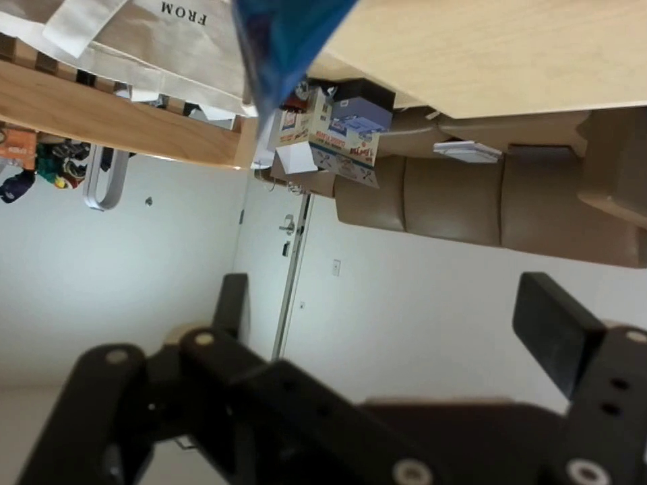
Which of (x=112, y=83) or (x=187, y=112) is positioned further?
(x=187, y=112)

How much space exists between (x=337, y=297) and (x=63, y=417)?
3581 millimetres

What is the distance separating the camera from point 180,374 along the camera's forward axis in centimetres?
11.0

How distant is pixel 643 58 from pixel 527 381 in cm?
236.8

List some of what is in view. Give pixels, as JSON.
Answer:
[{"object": "blue tube", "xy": [286, 41]}]

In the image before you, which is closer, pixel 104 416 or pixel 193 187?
pixel 104 416

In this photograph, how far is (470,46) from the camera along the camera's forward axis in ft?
1.286

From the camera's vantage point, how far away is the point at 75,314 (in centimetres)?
363.2

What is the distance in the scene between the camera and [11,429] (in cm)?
314.9

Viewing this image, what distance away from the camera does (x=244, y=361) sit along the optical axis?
4.12 inches

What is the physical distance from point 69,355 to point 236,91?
3.845 m

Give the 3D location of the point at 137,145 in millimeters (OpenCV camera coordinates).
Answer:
(-242, -126, 630)

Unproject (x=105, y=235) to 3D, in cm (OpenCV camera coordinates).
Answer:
(-165.1, -5.4, 364.6)

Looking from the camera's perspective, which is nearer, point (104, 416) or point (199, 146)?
point (104, 416)

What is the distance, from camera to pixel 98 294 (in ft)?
12.187

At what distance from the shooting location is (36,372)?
139.04 inches

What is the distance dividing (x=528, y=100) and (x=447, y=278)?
2.491 metres

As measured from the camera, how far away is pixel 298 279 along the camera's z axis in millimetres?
3972
